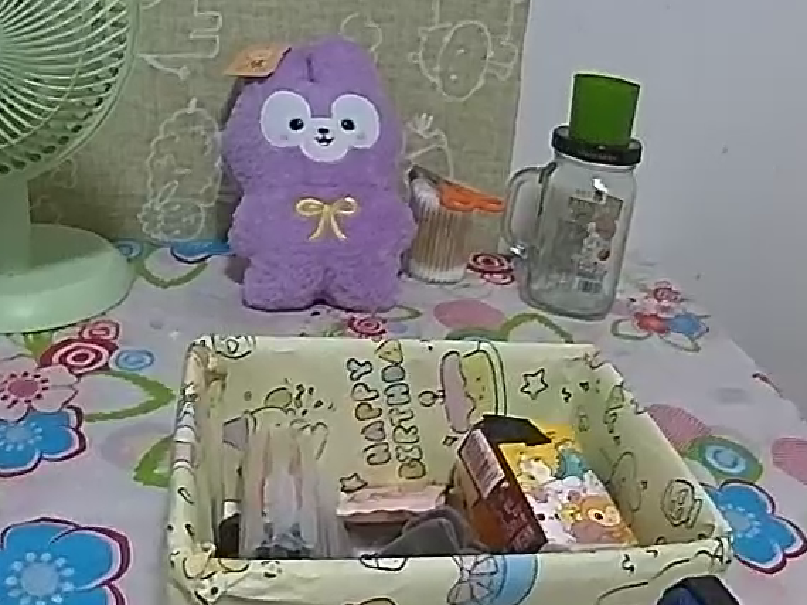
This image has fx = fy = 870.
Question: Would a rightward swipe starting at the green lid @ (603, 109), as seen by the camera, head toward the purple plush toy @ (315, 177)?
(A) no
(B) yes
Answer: A

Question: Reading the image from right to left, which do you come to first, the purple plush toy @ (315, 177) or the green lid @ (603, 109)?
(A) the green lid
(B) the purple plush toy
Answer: A

